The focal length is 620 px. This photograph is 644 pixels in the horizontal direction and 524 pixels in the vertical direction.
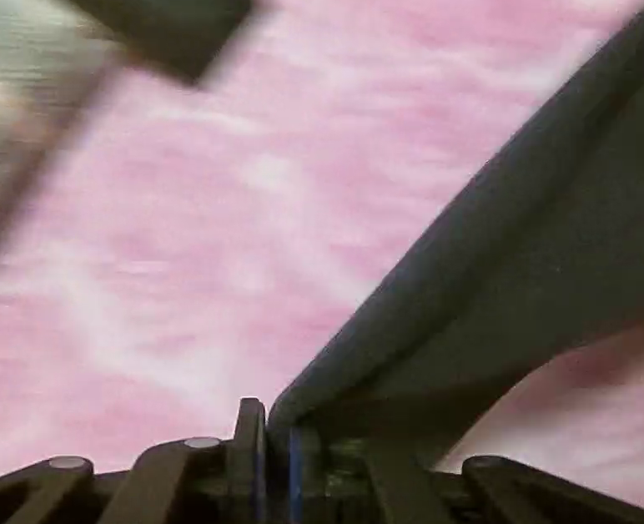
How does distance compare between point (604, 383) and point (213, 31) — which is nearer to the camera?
point (604, 383)

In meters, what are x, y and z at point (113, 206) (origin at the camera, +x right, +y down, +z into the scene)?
(-0.138, -0.038, 0.397)

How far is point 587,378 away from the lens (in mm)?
235

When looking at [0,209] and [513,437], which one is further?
[0,209]

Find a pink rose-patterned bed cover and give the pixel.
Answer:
[289,132]

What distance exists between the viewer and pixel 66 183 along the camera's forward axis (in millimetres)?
415

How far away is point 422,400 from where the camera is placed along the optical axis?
0.734 ft

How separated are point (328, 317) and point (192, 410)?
0.10m

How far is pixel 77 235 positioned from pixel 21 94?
10.8cm

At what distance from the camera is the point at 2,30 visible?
1.213 feet

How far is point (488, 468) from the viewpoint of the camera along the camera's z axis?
3.77 inches

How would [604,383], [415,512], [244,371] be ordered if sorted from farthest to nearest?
[244,371] → [604,383] → [415,512]

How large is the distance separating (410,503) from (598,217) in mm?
194

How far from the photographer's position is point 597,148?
24.4 centimetres

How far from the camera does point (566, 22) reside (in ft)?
1.01

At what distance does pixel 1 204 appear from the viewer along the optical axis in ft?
1.35

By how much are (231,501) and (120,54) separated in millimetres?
379

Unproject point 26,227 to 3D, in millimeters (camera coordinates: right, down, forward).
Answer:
(-216, -27, 421)
